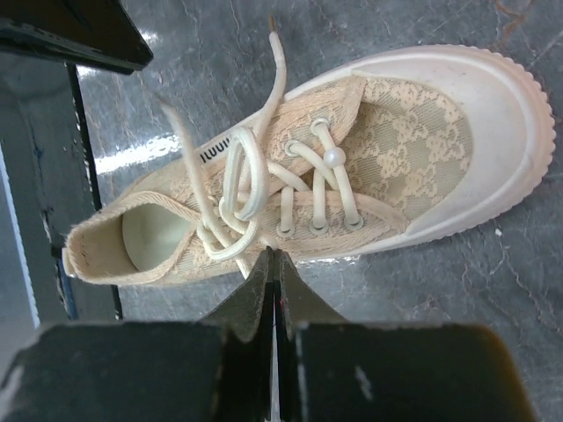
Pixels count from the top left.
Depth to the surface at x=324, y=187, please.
15.6 cm

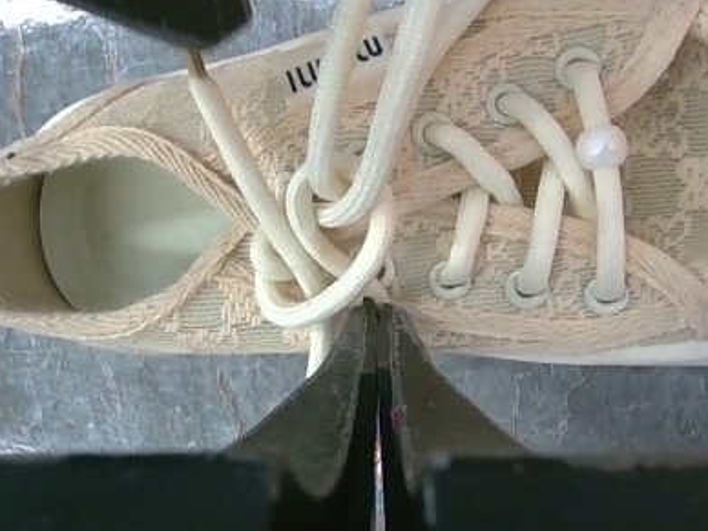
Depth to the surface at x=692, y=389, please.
18.7 cm

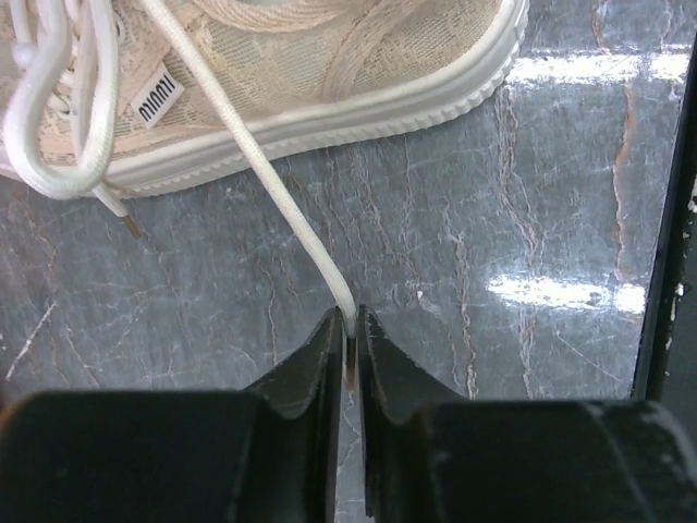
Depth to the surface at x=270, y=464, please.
3.4 cm

